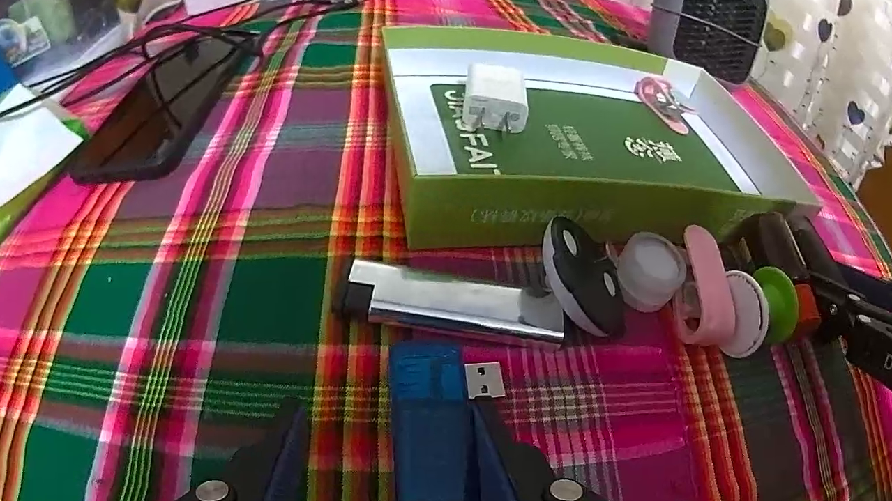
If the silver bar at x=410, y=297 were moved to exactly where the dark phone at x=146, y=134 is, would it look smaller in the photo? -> yes
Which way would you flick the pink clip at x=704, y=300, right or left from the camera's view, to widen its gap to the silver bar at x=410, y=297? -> right
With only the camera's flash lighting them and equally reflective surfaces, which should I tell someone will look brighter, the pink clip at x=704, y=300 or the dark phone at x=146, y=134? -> the pink clip
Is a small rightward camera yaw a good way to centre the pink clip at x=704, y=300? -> yes
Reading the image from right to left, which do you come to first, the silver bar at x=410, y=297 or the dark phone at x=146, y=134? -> the silver bar
